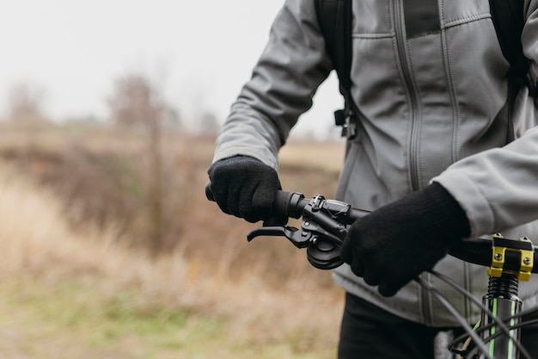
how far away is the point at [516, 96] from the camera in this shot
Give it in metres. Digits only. 1.387
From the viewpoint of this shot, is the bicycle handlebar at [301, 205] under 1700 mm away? yes
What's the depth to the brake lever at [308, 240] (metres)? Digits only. 1.227
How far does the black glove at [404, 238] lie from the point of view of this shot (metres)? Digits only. 1.092
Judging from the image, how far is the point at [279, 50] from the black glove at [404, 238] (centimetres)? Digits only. 54.4
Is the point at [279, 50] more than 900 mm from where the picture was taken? yes
